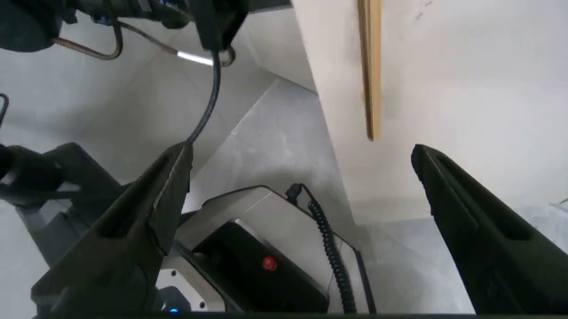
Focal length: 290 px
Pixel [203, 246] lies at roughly 63 cm from the camera.
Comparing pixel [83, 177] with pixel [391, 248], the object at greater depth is pixel [391, 248].
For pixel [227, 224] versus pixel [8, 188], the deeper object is pixel [227, 224].
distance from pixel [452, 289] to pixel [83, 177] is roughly 78 cm
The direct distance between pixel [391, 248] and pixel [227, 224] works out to 40 cm.
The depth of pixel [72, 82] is 57 cm.
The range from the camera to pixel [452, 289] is 64 cm.
